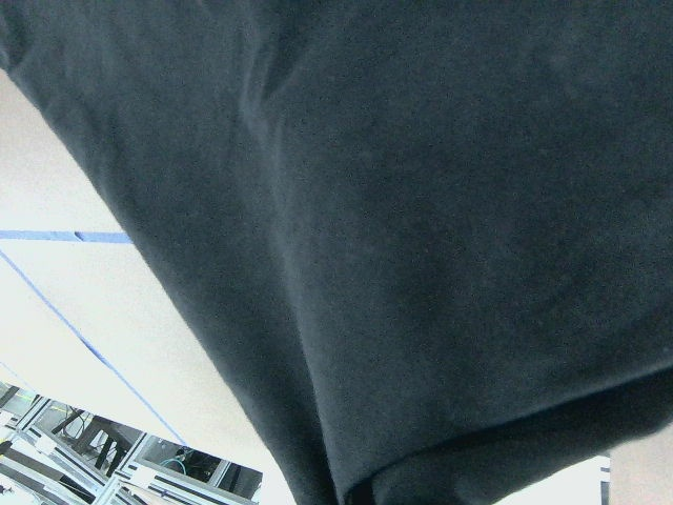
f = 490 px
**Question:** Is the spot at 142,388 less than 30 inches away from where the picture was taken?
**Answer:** Yes

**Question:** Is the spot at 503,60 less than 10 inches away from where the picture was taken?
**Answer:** Yes

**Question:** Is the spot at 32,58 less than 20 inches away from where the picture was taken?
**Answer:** Yes

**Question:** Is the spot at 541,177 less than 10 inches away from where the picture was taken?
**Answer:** Yes

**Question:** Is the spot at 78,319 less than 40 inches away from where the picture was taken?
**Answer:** Yes

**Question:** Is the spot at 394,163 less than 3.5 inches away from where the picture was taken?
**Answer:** No

